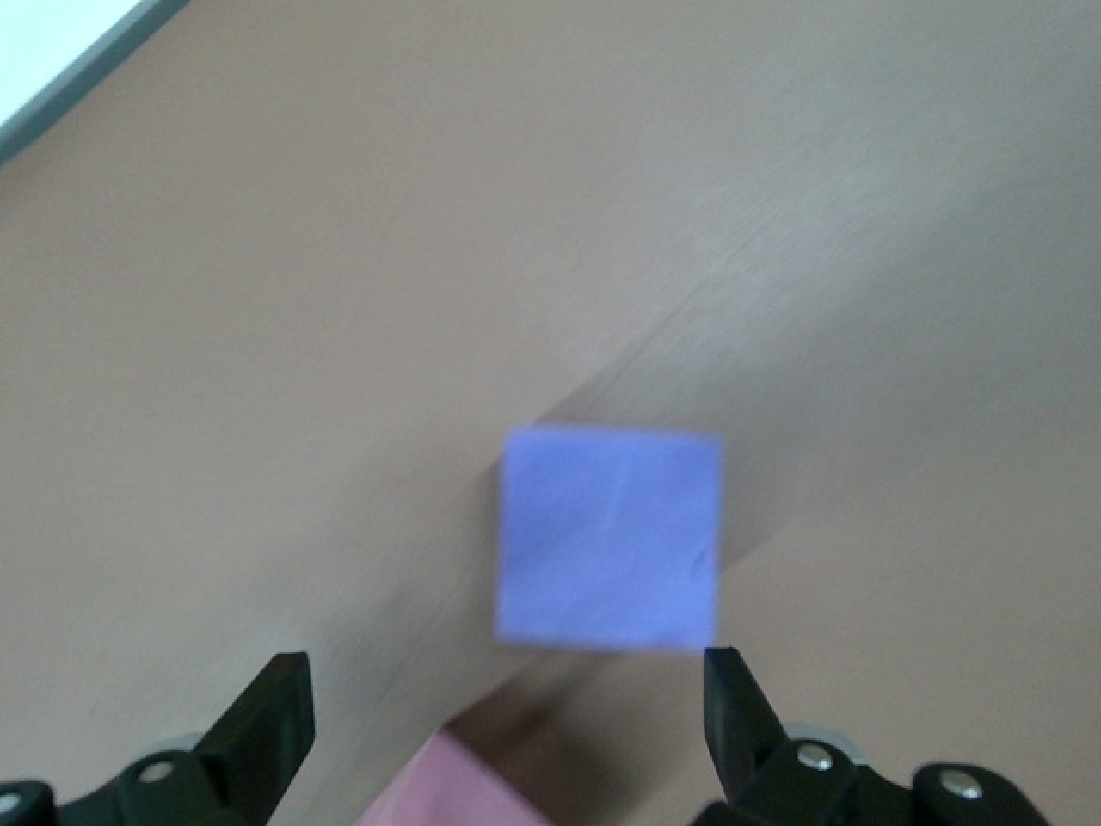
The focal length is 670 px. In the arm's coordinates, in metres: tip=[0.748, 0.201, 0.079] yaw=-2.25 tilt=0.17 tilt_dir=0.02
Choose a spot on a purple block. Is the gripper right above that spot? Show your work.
Purple block: pixel (609, 511)
Going straight down, the gripper lands at: (524, 630)
Offset right in the image ~ 0.025 m
Offset up in the image ~ 0.033 m
Image right, in the arm's axes = (cos(yaw), sin(yaw)) = (cos(-2.25), sin(-2.25)) = (-0.628, -0.778)
Image up, in the arm's axes = (-sin(yaw), cos(yaw)) = (0.778, -0.628)
Move = offset right * image right + offset up * image up = 0.025 * (-0.628, -0.778) + 0.033 * (0.778, -0.628) = (0.010, -0.040) m
Goal = tip + move = (0.748, 0.201) + (0.010, -0.040) = (0.758, 0.161) m
Distance to move = sqrt(0.010**2 + (-0.040)**2) = 0.041 m
Lined up (within 0.02 m)? 0.041 >= 0.02, so no
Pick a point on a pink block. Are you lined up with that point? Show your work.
Pink block: pixel (444, 787)
Going straight down, the gripper lands at: (524, 630)
Offset right in the image ~ -0.034 m
Offset up in the image ~ -0.066 m
Image right, in the arm's axes = (cos(yaw), sin(yaw)) = (cos(-2.25), sin(-2.25)) = (-0.628, -0.778)
Image up, in the arm's axes = (-sin(yaw), cos(yaw)) = (0.778, -0.628)
Move = offset right * image right + offset up * image up = -0.034 * (-0.628, -0.778) + (-0.066) * (0.778, -0.628) = (-0.030, 0.068) m
Goal = tip + move = (0.748, 0.201) + (-0.030, 0.068) = (0.718, 0.269) m
Distance to move = sqrt((-0.030)**2 + 0.068**2) = 0.074 m
Lined up (within 0.02 m)? 0.074 >= 0.02, so no
